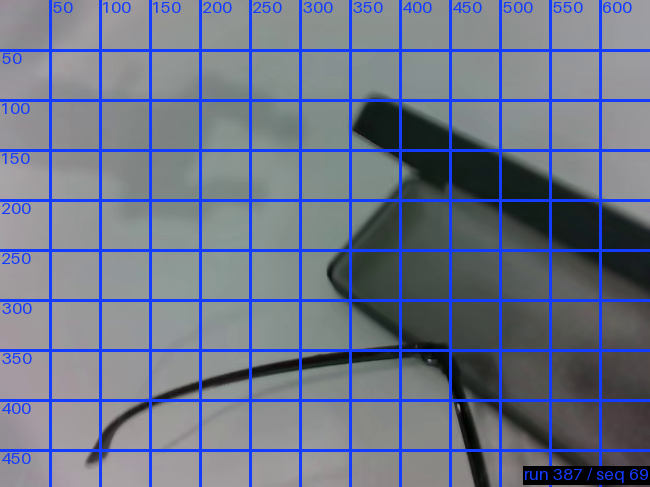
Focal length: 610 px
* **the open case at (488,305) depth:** 23.7 centimetres
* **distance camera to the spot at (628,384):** 21.4 centimetres
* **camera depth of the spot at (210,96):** 31.6 centimetres
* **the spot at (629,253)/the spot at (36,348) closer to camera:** the spot at (629,253)
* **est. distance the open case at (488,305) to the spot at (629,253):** 7.1 centimetres
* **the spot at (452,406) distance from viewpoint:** 22.2 centimetres
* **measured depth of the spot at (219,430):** 23.5 centimetres
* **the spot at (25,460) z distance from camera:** 24.4 centimetres
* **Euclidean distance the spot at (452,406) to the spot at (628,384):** 6.0 centimetres
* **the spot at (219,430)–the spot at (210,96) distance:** 16.9 centimetres
